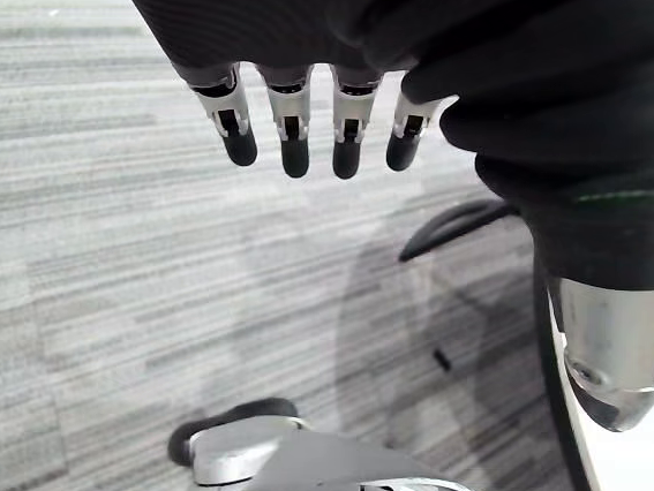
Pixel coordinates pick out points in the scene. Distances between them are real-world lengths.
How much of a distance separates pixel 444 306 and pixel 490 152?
0.59 m

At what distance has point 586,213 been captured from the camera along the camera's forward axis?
0.06m

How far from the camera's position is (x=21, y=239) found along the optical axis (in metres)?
0.46

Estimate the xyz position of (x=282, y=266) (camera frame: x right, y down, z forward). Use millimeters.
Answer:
(-71, 34, 548)

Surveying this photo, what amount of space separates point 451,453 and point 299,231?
426mm

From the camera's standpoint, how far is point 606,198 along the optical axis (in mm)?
61

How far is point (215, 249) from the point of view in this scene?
0.53 m

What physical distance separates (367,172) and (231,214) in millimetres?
261

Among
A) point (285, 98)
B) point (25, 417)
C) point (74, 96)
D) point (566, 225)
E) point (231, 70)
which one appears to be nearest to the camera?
point (566, 225)

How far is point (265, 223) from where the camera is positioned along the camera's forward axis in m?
0.56

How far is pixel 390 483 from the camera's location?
0.23 m

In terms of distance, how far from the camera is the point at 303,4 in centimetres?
6.7

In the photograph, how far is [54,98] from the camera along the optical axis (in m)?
0.52

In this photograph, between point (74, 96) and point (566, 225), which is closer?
point (566, 225)

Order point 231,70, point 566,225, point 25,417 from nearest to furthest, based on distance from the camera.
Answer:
point 566,225 < point 231,70 < point 25,417

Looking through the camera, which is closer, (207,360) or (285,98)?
(285,98)

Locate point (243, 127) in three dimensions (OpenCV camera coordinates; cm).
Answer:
(-3.5, -4.9, 14.8)

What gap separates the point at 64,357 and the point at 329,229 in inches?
15.93

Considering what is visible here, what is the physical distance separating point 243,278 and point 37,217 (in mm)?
282

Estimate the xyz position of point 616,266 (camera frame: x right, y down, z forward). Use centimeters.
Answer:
(5.7, 0.4, 6.9)

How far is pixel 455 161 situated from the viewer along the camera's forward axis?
730 millimetres

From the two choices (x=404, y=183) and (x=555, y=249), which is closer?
(x=555, y=249)

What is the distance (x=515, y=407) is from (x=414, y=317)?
0.784 ft
